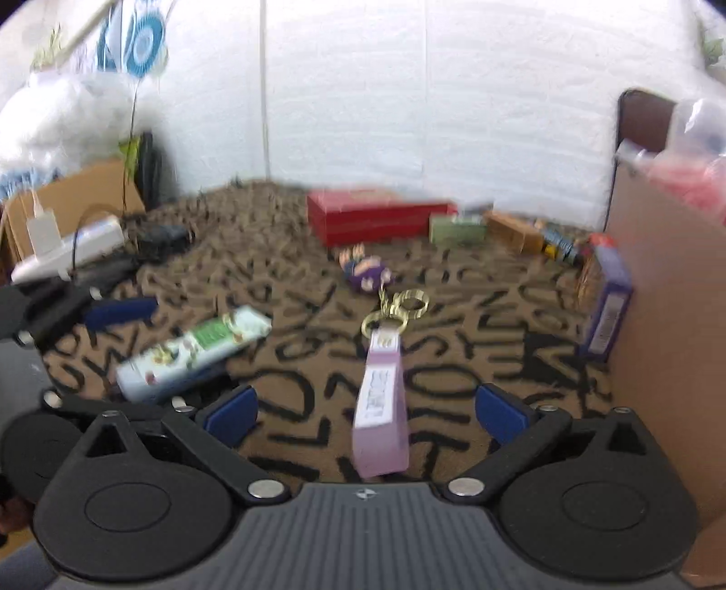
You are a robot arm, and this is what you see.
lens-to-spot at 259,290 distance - 22.9 cm
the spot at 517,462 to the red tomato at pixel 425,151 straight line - not in this picture
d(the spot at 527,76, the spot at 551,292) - 33.6 cm
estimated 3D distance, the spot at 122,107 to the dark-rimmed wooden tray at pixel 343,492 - dark-rimmed wooden tray not visible
